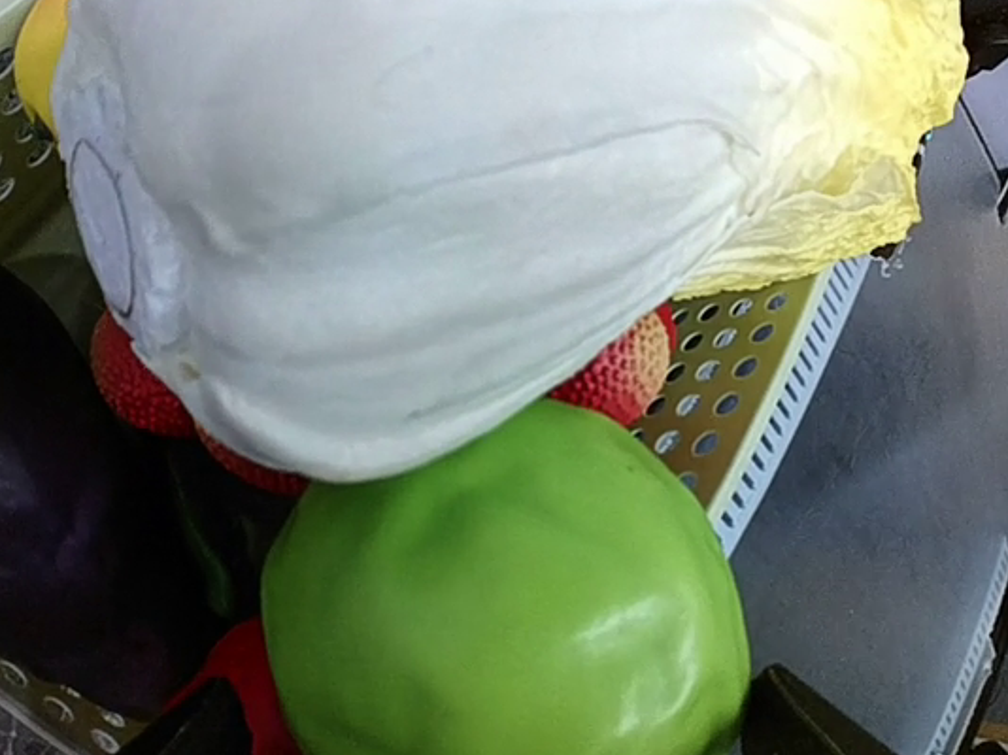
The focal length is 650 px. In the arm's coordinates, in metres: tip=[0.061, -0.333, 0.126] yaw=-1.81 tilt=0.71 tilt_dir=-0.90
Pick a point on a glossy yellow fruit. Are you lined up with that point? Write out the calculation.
Glossy yellow fruit: at (42, 33)
Where the gripper would land if lowered vertically: (497, 713)
Gap right in the picture ≈ -0.081 m
Gap up in the picture ≈ 0.118 m
Picture right, in the arm's axes = (cos(yaw), sin(yaw)) = (cos(-1.81), sin(-1.81)) = (-0.237, -0.972)
Picture up, in the arm's axes = (-sin(yaw), cos(yaw)) = (0.972, -0.237)
Move = gap right × picture right + gap up × picture up = -0.081 × (-0.237, -0.972) + 0.118 × (0.972, -0.237) = (0.134, 0.051) m
Goal = tip + move = (0.061, -0.333) + (0.134, 0.051) = (0.195, -0.282) m
Length of the move = √(0.134² + 0.051²) = 0.143 m
Lined up (within 0.02 m)? 0.143 ≥ 0.02, so no
